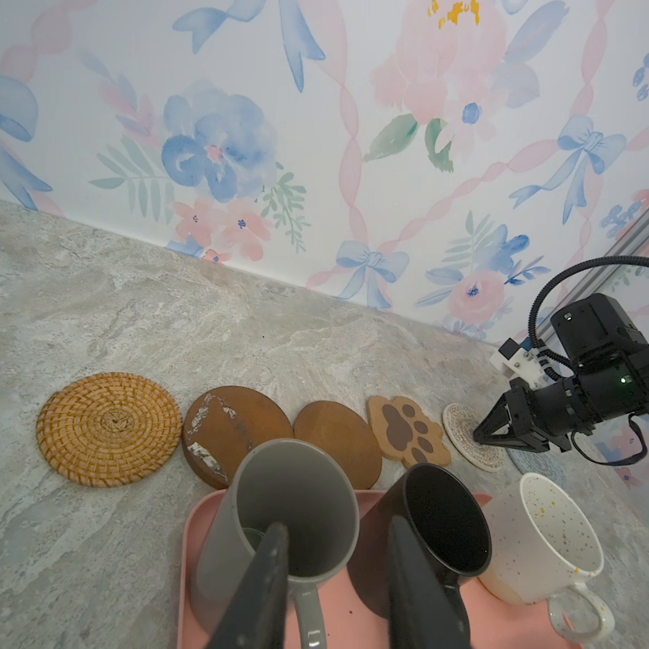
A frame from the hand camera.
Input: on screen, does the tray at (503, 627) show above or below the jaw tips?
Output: In the picture, the tray at (503, 627) is below the jaw tips.
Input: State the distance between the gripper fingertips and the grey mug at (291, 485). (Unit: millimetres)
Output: The gap is 177 millimetres.
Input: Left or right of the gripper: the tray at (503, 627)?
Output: That's right.
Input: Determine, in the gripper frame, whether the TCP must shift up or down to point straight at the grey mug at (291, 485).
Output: In the gripper frame, pointing straight at the grey mug at (291, 485) requires the gripper to move down.
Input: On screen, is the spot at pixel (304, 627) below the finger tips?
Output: Yes.
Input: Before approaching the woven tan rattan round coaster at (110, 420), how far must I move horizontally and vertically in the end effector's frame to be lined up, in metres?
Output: The gripper should go 0.187 metres to the left and 0.115 metres down.
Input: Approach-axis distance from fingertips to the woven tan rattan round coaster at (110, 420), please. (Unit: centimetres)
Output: 18.9 centimetres.
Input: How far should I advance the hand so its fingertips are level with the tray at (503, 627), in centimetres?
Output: 13.0 centimetres in the pointing direction.
